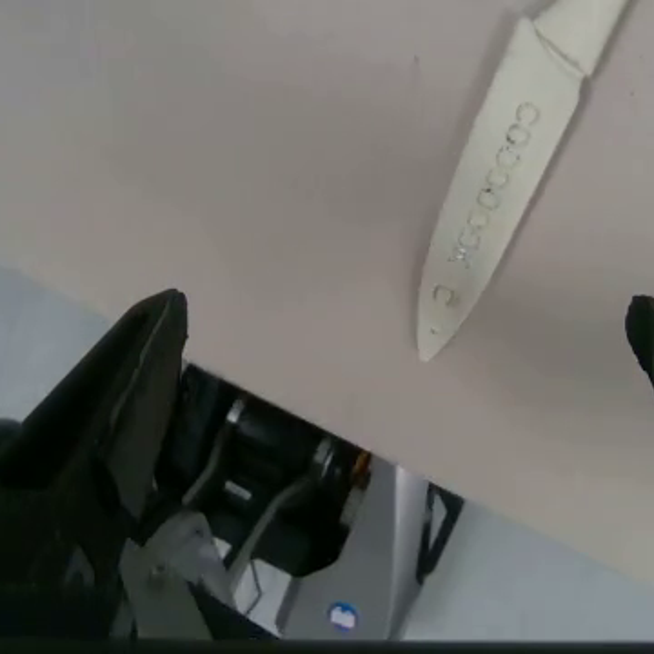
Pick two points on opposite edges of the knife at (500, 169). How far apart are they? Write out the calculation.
Actual span ≈ 3.2 cm
Edge pixels: (461, 151), (538, 187)
Apparent span = √((538 − 461)² + (187 − 151)²) = 85 px
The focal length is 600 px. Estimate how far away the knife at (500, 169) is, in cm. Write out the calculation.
Distance = focal length × actual span ÷ apparent span = 600 × 3.2 ÷ 85 = 22.6 cm
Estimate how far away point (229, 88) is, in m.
0.242
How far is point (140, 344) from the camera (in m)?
0.103
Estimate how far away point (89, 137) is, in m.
0.261
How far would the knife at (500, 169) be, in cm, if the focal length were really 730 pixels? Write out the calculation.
Distance = focal length × actual span ÷ apparent span = 730 × 3.2 ÷ 85 = 27.5 cm
